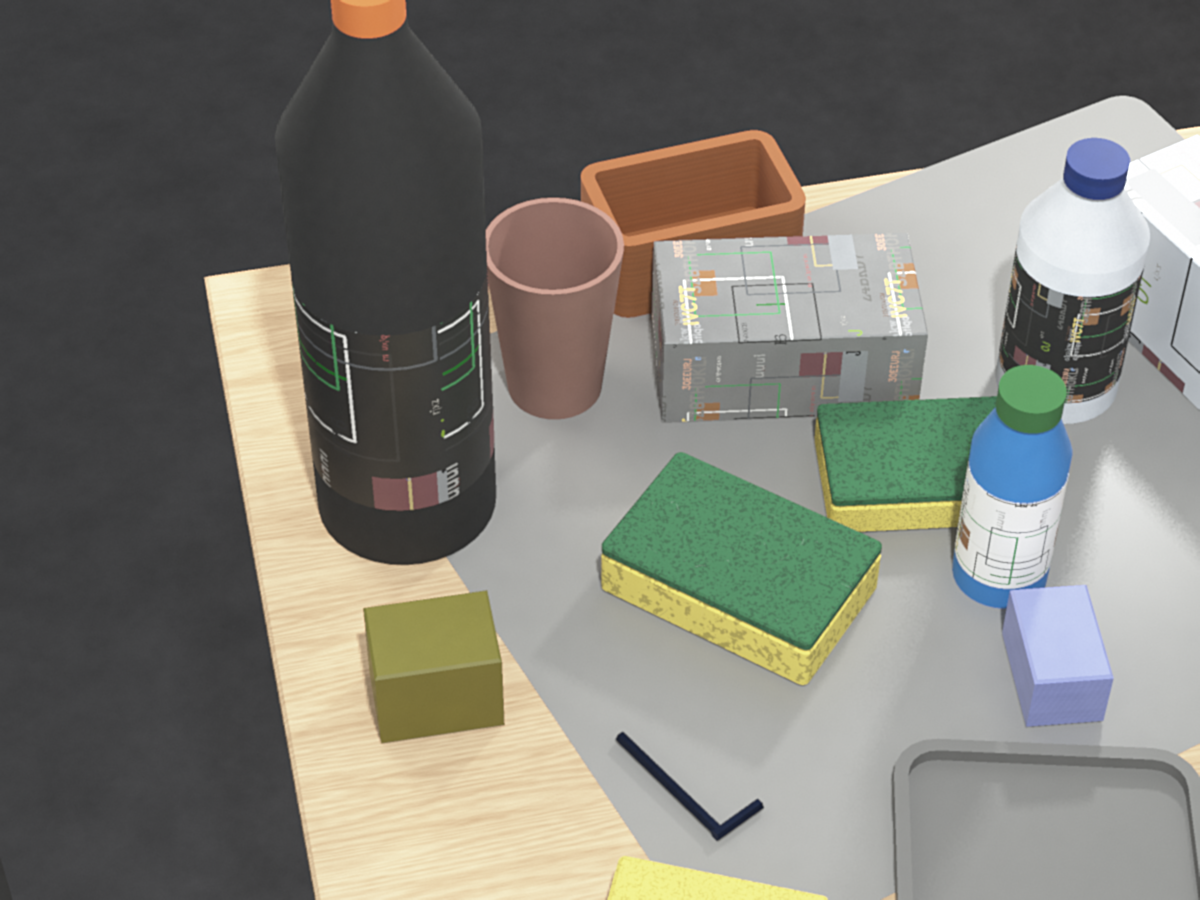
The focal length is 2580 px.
How distant is the box at x=785, y=325 from the hex key at x=685, y=797 (feet)? It comes to 0.8 feet.
If I'm looking through this camera, how far away is the block at x=1057, y=655 (feet)? 3.8 feet or so.
How far into the scene is the sponge at x=741, y=567, counting from the camera (feet)? 3.9 feet.
